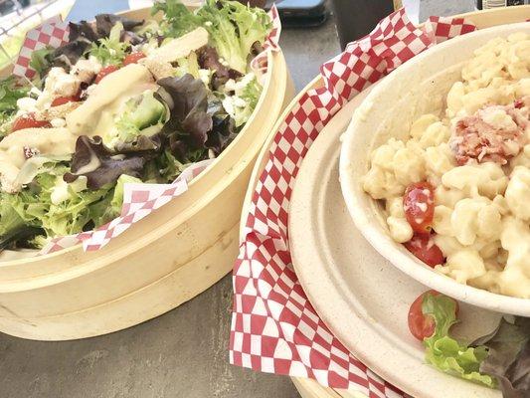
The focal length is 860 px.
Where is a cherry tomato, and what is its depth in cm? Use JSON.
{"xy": [422, 319], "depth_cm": 47.5}
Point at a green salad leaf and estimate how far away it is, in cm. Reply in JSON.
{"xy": [450, 346], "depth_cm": 44.9}
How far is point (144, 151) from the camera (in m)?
0.637
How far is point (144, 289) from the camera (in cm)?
59.2
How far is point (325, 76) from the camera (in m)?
0.594
